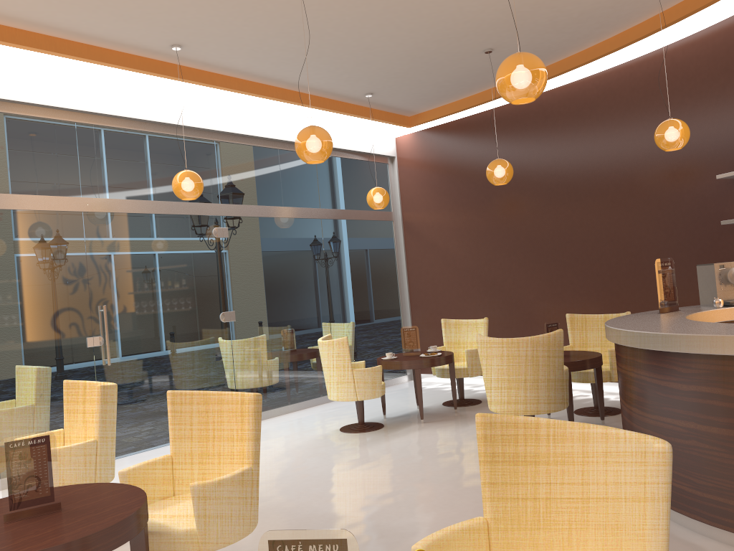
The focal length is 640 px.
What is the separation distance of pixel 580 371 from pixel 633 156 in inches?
104

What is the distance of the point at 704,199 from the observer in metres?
6.57

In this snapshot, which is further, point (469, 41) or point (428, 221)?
point (428, 221)

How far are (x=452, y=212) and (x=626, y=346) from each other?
564 centimetres

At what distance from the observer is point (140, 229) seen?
6782 millimetres

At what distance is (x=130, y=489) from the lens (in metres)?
2.86

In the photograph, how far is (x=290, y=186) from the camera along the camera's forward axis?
331 inches

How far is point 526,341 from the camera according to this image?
5089 millimetres

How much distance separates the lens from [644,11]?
6356 mm

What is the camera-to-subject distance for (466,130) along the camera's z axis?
9064 millimetres

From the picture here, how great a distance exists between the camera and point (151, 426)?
6.69 metres

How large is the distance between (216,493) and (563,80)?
693 centimetres

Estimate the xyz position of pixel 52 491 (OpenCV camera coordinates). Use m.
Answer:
(-1.31, 0.90, 2.64)

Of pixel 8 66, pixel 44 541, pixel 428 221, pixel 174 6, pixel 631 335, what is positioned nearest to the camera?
pixel 44 541

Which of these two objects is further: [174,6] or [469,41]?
[469,41]

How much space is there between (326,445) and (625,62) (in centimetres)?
557

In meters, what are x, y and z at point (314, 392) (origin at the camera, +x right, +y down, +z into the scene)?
(-0.70, 1.54, 8.42)

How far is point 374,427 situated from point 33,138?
4.43 meters

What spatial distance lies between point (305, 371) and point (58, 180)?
3.77m

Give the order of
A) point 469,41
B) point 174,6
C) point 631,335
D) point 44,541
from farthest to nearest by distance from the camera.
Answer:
1. point 469,41
2. point 174,6
3. point 631,335
4. point 44,541

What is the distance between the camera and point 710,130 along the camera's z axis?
21.2 feet

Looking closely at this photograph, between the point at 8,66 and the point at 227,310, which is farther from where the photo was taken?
the point at 227,310

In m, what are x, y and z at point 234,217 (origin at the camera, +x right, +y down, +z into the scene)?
(-1.60, -0.70, 7.69)
